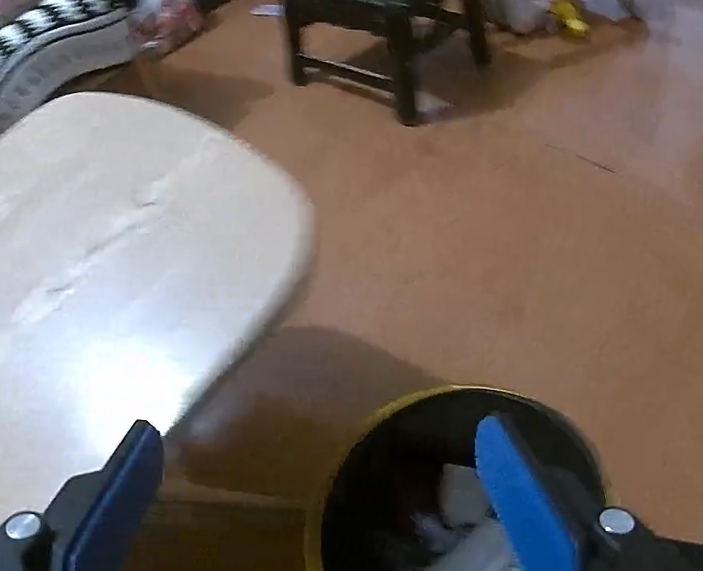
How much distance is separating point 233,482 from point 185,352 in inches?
18.79

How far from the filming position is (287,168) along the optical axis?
3.417 feet

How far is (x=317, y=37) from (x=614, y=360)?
1.299 m

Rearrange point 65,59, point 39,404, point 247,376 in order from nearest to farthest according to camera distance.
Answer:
point 39,404
point 247,376
point 65,59

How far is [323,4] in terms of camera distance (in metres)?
1.024

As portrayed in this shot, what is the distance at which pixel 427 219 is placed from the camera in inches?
34.61

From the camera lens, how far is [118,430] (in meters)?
0.220

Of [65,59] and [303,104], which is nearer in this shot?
[65,59]

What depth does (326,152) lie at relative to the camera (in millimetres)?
1050

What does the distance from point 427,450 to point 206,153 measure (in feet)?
1.138

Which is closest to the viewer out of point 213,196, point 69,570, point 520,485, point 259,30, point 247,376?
point 69,570

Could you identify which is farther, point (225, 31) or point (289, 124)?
point (225, 31)

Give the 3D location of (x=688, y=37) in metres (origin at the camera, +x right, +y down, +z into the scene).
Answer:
(1.151, -0.840, 1.214)

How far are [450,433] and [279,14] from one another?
5.615 ft

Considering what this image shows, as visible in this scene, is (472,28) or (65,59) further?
(472,28)

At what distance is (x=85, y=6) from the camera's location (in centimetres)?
84.1

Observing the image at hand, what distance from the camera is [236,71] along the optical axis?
4.573ft

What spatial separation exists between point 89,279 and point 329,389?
0.470 meters

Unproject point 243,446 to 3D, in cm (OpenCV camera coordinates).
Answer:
(-15.6, 23.4, 67.7)

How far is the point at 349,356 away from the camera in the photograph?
0.738m

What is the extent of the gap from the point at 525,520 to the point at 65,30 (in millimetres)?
1149

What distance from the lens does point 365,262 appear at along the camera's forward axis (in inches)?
33.17

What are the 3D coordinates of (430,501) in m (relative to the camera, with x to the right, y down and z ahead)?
(0.088, 0.235, 0.496)
